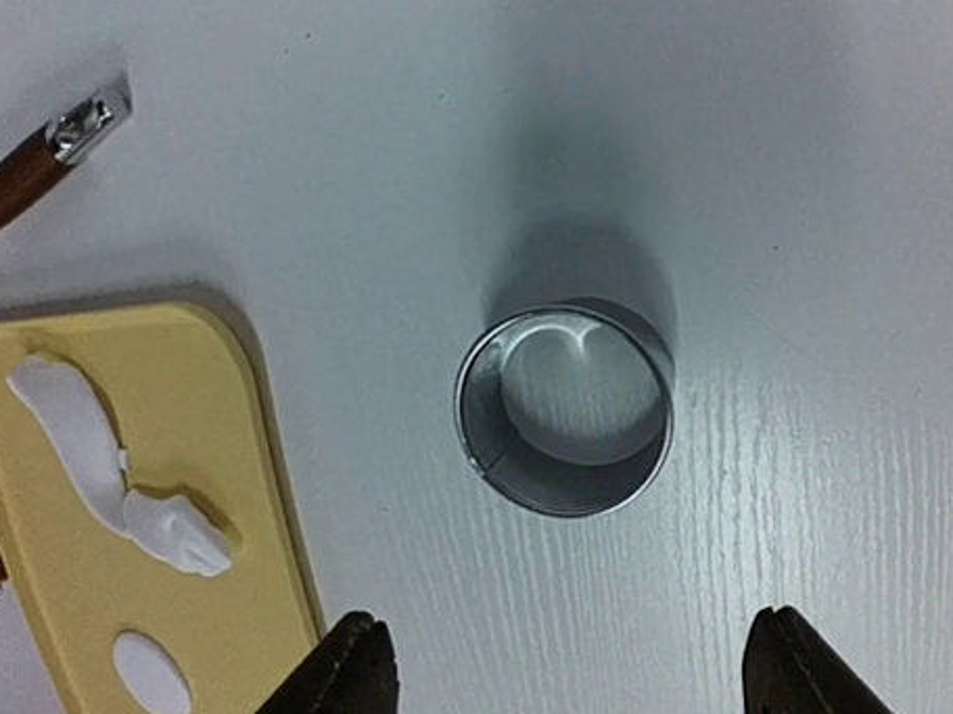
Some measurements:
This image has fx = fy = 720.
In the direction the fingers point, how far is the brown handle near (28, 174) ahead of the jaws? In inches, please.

around 7.1 inches

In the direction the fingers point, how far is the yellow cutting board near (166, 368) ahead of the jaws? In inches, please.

around 6.0 inches

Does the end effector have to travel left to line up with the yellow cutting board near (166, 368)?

yes

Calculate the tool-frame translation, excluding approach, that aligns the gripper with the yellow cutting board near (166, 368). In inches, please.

left: 6.6 inches, then down: 2.3 inches

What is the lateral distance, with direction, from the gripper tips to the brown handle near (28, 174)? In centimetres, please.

left: 23.7 centimetres

